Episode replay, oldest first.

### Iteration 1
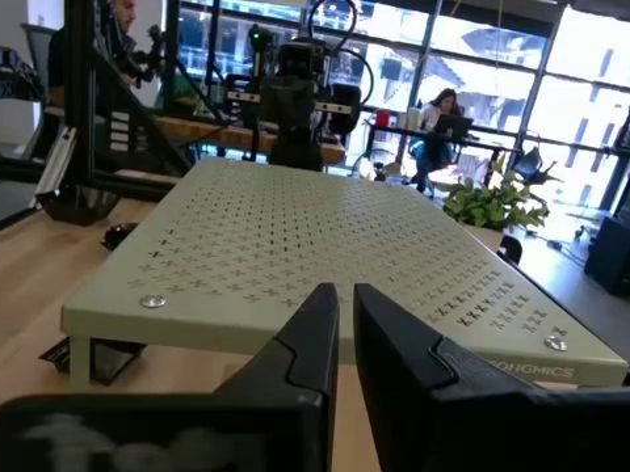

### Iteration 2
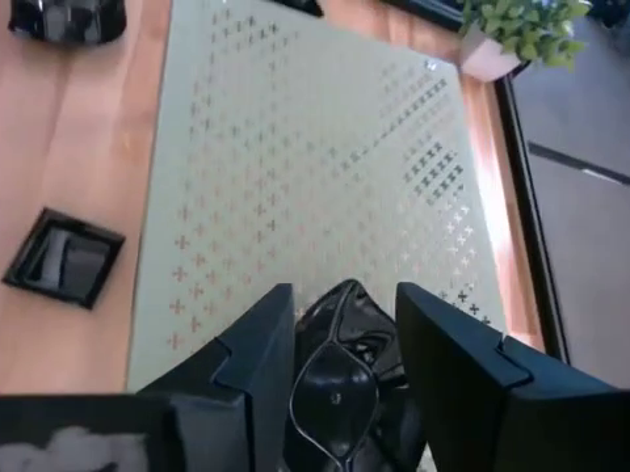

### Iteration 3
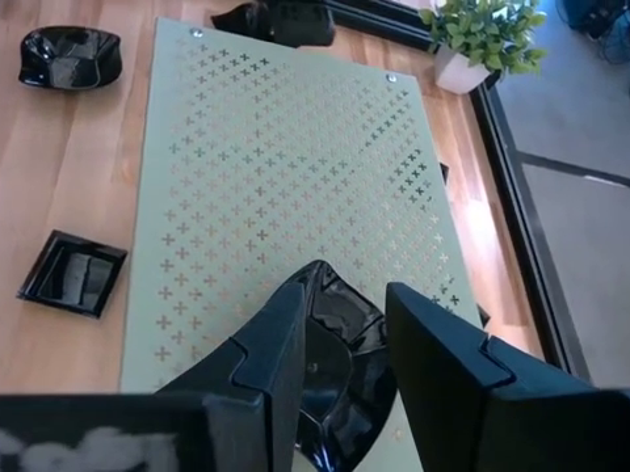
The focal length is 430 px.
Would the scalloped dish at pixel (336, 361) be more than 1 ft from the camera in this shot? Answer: No.
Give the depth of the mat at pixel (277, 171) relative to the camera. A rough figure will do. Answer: The mat at pixel (277, 171) sits about 1 ft away.
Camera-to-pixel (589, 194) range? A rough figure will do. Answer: Around 7 ft.
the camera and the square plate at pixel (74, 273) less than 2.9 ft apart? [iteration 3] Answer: Yes.
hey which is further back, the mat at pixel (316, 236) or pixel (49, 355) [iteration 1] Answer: Pixel (49, 355) is deeper.
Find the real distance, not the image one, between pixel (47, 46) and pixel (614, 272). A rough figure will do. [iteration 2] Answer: Best guess: 8 ft.
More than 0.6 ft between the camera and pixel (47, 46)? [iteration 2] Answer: Yes.
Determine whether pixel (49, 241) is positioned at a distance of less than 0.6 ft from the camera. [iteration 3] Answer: No.
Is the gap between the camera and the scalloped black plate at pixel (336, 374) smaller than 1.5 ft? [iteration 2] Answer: Yes.
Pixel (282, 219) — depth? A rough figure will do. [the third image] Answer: About 1 ft.
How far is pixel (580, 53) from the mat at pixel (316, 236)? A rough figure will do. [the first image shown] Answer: It comes to 17 ft.
